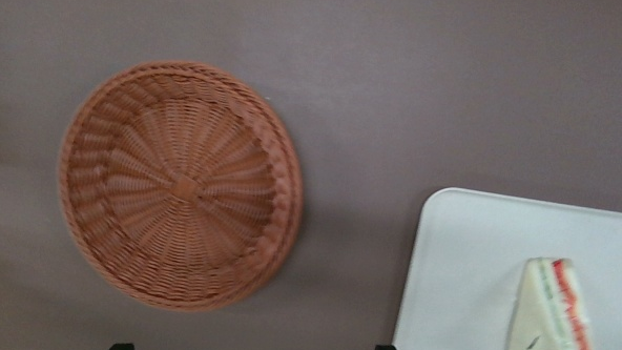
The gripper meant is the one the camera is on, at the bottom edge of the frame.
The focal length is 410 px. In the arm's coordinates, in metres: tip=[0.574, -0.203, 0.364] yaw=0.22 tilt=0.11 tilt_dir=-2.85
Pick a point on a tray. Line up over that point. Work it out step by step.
Tray: at (478, 239)
Spot straight below the gripper: (307, 211)
Offset right in the picture ≈ 0.212 m
Offset up in the picture ≈ -0.033 m
Picture right, in the arm's axes = (cos(yaw), sin(yaw)) = (cos(0.22), sin(0.22)) = (0.976, 0.218)
Picture up, in the arm's axes = (-sin(yaw), cos(yaw)) = (-0.218, 0.976)
Move = offset right * picture right + offset up * picture up = 0.212 * (0.976, 0.218) + (-0.033) * (-0.218, 0.976) = (0.214, 0.014) m
New position = tip + move = (0.574, -0.203) + (0.214, 0.014) = (0.788, -0.189) m
Distance to move = sqrt(0.214^2 + 0.014^2) = 0.214 m
Lined up to begin with (within 0.02 m)? 0.214 >= 0.02, so no
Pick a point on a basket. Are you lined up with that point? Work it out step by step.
Basket: at (182, 181)
Spot straight below the gripper: (307, 211)
Offset right in the picture ≈ -0.155 m
Offset up in the picture ≈ 0.039 m
Picture right, in the arm's axes = (cos(yaw), sin(yaw)) = (cos(0.22), sin(0.22)) = (0.976, 0.218)
Picture up, in the arm's axes = (-sin(yaw), cos(yaw)) = (-0.218, 0.976)
Move = offset right * picture right + offset up * picture up = -0.155 * (0.976, 0.218) + 0.039 * (-0.218, 0.976) = (-0.160, 0.004) m
New position = tip + move = (0.574, -0.203) + (-0.160, 0.004) = (0.414, -0.199) m
Distance to move = sqrt((-0.160)^2 + 0.004^2) = 0.160 m
Lined up (within 0.02 m)? 0.160 >= 0.02, so no
